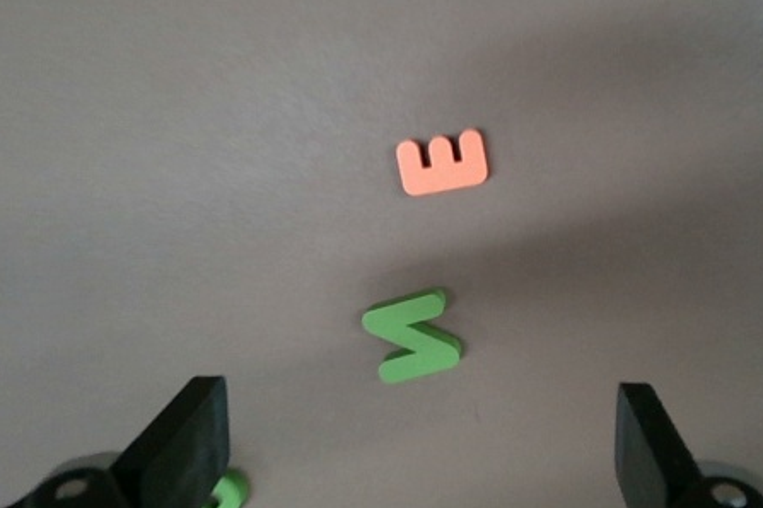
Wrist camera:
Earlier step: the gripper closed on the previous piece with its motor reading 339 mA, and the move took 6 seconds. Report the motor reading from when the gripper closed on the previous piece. The motor reading was 339 mA.
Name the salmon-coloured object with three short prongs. A letter E
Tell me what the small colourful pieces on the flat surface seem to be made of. Foam, by the look of it
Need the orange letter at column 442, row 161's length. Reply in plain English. The maximum extent of the orange letter at column 442, row 161 is roughly 1.3 inches.
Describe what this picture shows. An orange letter E and a green letter shaped like an N or Z lie on a plain grey-brown surface, with part of another green piece at the bottom beside one of two black gripper fingers.
